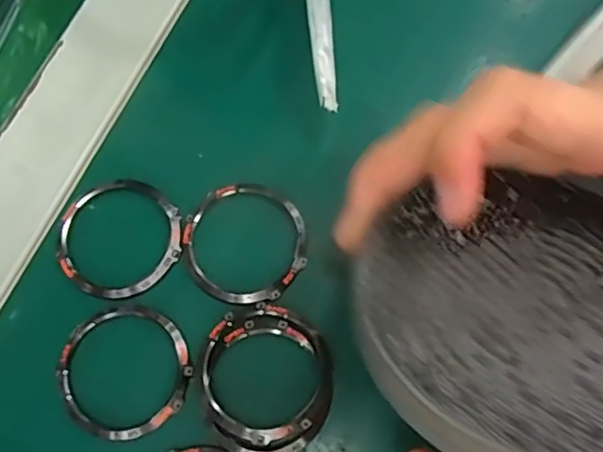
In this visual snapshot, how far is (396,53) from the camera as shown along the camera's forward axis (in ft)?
0.86

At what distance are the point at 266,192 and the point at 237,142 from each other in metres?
0.03

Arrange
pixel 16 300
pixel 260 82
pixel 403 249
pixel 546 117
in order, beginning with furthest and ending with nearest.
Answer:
pixel 260 82 → pixel 16 300 → pixel 403 249 → pixel 546 117

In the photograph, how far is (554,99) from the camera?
0.16m

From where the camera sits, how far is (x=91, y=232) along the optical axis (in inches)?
9.09

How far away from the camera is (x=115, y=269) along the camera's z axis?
226 millimetres

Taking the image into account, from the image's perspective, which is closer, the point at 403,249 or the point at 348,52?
the point at 403,249

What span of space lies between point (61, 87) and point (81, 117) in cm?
1.6

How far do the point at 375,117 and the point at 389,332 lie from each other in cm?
10.1

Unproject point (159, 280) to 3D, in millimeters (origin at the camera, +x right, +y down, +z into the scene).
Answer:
(-54, 21, 224)

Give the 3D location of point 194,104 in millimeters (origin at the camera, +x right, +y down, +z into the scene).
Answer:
(-46, -52, 252)

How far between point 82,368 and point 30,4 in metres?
0.17

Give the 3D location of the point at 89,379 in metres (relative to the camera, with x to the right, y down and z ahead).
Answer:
(-0.077, 0.056, 0.214)

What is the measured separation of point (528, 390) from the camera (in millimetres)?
171

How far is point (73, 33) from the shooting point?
0.840ft

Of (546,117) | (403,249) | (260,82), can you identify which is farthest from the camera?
(260,82)

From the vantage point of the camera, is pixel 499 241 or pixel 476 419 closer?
pixel 476 419

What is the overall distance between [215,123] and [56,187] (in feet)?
0.23

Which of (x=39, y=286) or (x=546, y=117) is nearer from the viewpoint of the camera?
(x=546, y=117)

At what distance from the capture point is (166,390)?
0.700 feet

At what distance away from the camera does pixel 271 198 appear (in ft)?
0.76

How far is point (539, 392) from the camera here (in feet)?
0.56

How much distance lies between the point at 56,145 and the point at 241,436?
0.453ft
